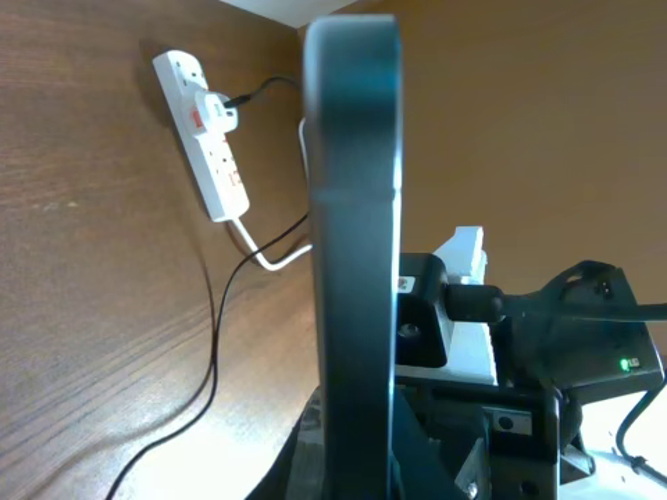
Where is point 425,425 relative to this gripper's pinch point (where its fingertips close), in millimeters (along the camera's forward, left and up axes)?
(81, -31, -36)

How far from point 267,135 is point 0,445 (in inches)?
21.11

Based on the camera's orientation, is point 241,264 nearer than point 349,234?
No

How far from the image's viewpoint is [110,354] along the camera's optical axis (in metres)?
0.41

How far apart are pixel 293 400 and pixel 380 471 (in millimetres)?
612

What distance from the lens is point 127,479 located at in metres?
0.40

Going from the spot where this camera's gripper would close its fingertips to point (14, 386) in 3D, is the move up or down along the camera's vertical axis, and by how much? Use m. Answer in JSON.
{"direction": "down", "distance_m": 0.065}

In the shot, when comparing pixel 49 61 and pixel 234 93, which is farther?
pixel 234 93

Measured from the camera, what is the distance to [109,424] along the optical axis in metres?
0.39

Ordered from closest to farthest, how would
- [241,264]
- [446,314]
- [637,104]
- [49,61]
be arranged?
[446,314] → [49,61] → [241,264] → [637,104]

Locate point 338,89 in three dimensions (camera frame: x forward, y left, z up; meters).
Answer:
(0.049, -0.001, 0.017)

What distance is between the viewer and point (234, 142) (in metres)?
0.65

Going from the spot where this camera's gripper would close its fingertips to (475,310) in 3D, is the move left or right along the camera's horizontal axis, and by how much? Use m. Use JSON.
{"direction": "right", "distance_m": 0.049}

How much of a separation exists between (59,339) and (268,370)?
284 millimetres

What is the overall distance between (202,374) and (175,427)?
63 millimetres

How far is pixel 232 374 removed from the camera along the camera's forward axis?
0.55 m

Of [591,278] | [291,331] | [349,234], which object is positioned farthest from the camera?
[291,331]

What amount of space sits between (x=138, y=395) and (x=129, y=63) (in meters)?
0.35

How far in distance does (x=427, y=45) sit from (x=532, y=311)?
75.7 centimetres

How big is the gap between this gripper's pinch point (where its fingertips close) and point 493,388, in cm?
11.0

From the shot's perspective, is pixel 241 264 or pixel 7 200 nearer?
pixel 7 200

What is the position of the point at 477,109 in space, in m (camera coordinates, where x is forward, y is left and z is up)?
(0.829, -0.270, 0.264)

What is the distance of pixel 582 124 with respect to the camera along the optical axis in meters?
0.76

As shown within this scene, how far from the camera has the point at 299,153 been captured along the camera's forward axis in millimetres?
826

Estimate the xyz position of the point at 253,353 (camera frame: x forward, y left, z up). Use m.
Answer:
(0.588, 0.102, -0.133)

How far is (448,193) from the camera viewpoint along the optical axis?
0.88m

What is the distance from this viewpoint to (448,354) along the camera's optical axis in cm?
17.8
